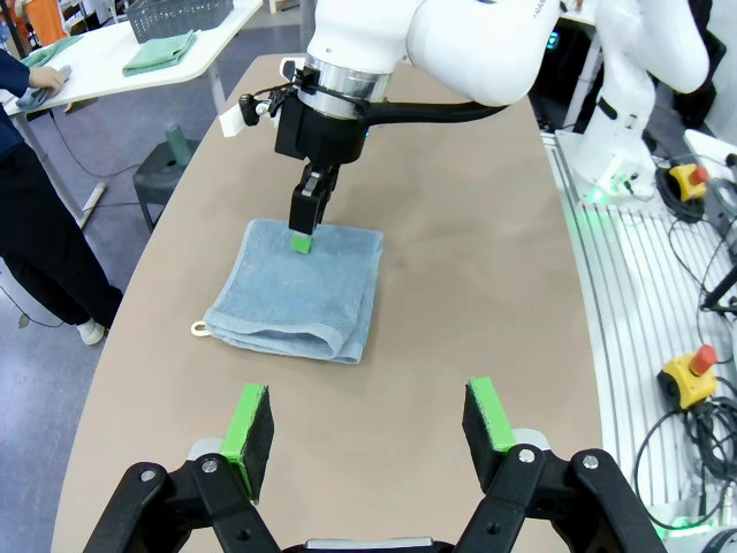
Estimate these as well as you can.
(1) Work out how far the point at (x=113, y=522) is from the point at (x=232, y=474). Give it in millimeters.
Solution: Just about 32 millimeters.
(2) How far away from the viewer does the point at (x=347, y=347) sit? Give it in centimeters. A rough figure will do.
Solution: 46 centimeters or so.
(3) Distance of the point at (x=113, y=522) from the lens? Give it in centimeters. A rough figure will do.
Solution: The camera is 7 centimeters from the point at (x=113, y=522).
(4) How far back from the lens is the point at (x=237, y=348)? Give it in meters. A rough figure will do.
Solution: Approximately 0.46 meters.
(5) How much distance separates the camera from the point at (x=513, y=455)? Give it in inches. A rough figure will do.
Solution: About 4 inches from the camera.
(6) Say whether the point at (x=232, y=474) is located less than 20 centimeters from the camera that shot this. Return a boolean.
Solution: True
